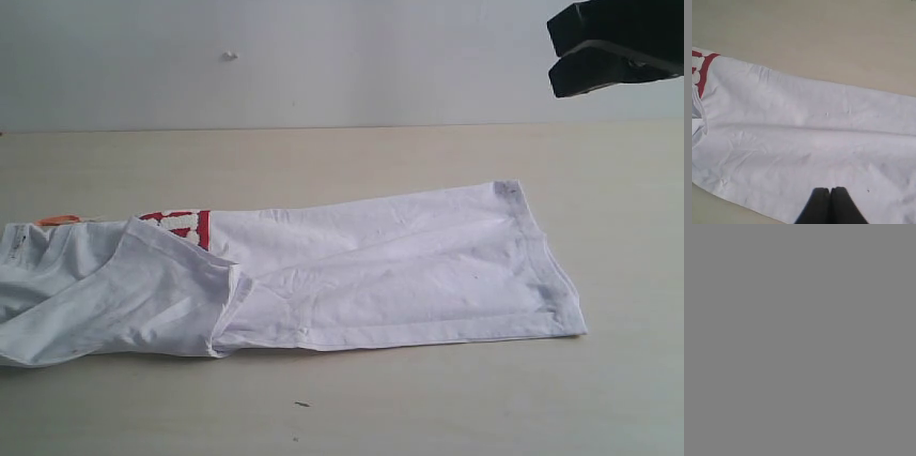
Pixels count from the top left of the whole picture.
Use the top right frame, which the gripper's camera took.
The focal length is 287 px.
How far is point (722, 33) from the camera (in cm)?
53.3
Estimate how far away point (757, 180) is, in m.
0.411
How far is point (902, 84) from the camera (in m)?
0.444
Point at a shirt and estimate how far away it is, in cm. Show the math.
Location: (817, 140)
Opposite edges: (771, 217), (806, 79)
Size in pixels = √((806 - 771)² + (217 - 79)²) = 142 px
True size ≈ 21.8 cm
Distance = focal length × true size / size in pixels = 287 × 21.8 / 142 = 44.1 cm
